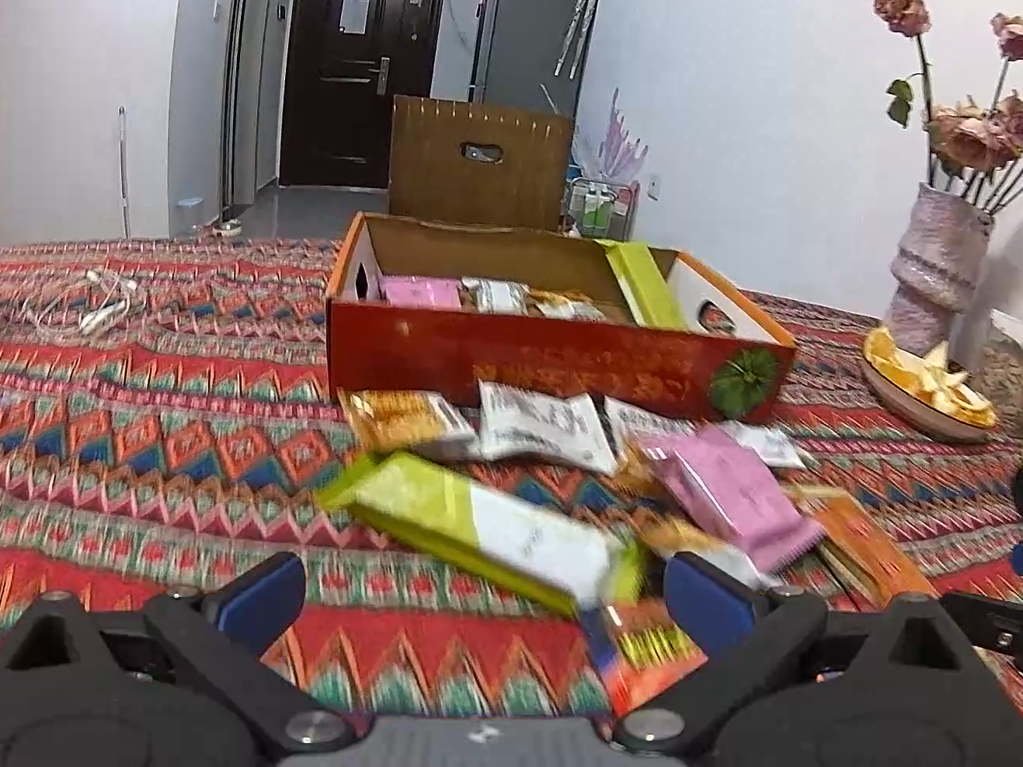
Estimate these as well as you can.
Which is the more faraway one, the pink packet at pixel (x=722, y=485) or the orange cardboard box at pixel (x=381, y=344)?
The farther one is the orange cardboard box.
Kindly provide the distance between the orange cardboard box at pixel (x=381, y=344) and the green packet at pixel (x=566, y=565). I need it in m.
About 0.177 m apart.
Please report the distance between the lens and the green packet at pixel (x=566, y=565). I need it in m.
I'd estimate 0.239 m.
